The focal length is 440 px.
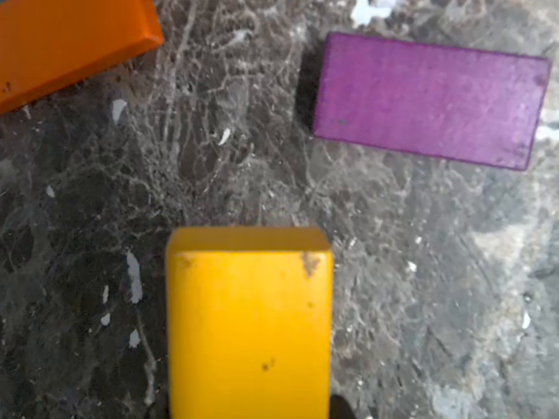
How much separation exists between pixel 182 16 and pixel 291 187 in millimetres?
65

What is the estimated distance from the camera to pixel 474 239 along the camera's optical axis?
14.4 centimetres

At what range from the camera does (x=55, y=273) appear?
0.538ft

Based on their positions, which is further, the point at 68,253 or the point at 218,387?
the point at 68,253

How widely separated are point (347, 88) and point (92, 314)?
0.122 metres

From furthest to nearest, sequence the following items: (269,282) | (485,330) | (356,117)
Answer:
(485,330), (356,117), (269,282)

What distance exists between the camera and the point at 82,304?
0.165m

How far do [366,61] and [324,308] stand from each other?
0.073m

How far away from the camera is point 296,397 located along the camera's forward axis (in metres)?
0.083

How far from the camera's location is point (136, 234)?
15.7 centimetres

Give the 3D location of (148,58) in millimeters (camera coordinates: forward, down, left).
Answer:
(145, -49, 46)

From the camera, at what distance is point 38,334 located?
0.170 meters

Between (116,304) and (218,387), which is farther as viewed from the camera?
(116,304)

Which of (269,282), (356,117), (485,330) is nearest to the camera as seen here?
(269,282)

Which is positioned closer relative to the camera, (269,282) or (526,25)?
(269,282)

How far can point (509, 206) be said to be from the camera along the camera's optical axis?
14.1 centimetres

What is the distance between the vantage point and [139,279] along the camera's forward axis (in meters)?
0.160

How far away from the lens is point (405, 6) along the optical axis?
133mm

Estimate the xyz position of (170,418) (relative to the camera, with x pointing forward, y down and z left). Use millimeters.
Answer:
(88, 38, 22)

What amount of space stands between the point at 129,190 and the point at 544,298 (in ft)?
0.456

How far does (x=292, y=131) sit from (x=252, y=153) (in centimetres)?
1.5

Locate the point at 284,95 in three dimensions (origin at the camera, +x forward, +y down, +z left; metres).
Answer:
(0.142, -0.036, -0.001)

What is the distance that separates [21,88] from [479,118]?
14.2 centimetres
